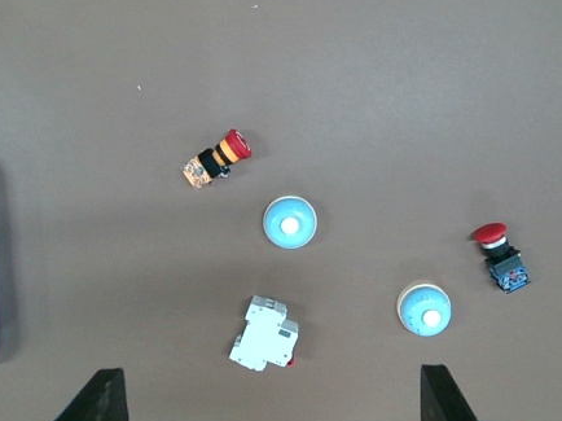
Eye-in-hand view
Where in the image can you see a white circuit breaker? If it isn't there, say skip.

column 264, row 333

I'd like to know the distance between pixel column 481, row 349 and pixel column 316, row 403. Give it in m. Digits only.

0.218

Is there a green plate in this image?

no

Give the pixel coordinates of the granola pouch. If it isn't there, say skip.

skip

